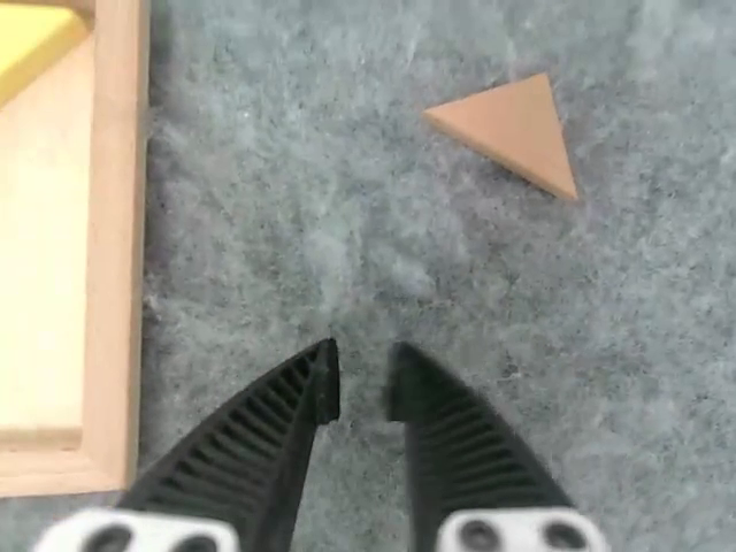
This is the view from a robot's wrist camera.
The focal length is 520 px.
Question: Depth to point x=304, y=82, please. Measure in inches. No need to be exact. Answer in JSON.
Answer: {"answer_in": 5}

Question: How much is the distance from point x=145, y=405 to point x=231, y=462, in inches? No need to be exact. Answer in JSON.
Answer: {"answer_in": 2}

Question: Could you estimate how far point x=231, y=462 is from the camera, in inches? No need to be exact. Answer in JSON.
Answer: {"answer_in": 3}

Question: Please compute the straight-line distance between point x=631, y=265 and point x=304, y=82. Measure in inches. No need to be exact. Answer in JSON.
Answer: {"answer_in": 4}

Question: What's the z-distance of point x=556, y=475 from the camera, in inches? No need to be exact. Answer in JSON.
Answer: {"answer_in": 6}

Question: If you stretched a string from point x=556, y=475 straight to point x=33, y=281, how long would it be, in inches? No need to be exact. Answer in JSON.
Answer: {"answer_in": 6}

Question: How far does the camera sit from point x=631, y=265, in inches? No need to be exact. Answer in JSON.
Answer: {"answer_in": 6}

